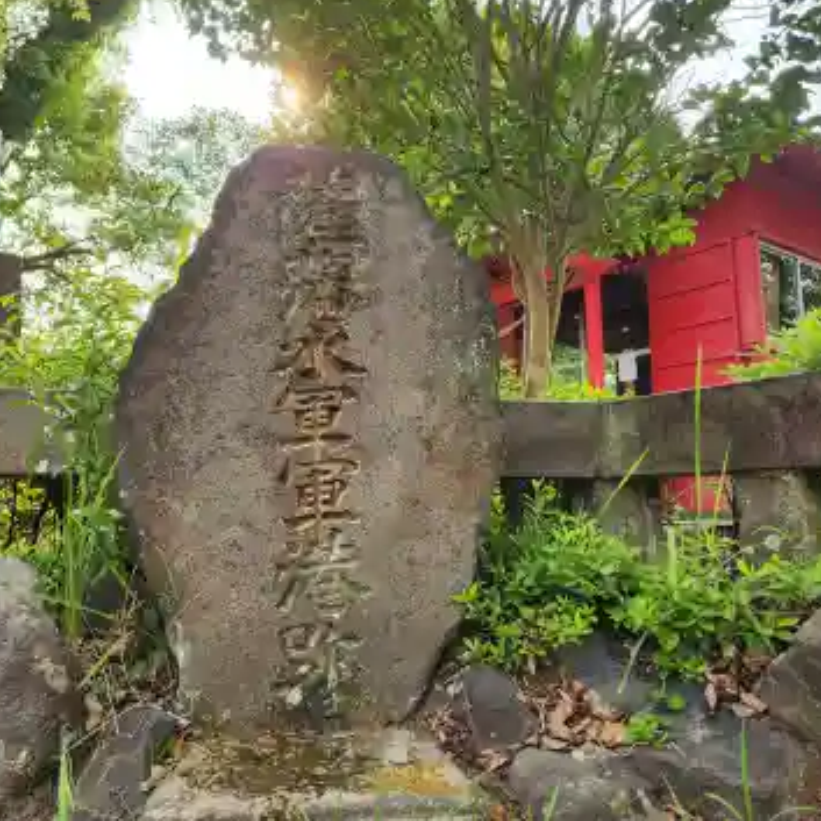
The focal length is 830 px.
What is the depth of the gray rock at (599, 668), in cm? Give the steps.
Opposite edges: (564, 647), (647, 706)
Physical size: about 30.0 cm
Size in the image = sqrt((647 - 564)^2 + (706 - 647)^2) = 102 px
Depth = focal length * physical size / size in the image = 830 * 30.0 / 102 = 244.1 cm
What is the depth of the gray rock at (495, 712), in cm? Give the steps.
Opposite edges: (484, 665), (484, 750)
Physical size: about 24.3 cm
Size in the image = 750 - 665 = 85 px
Depth = focal length * physical size / size in the image = 830 * 24.3 / 85 = 237.3 cm
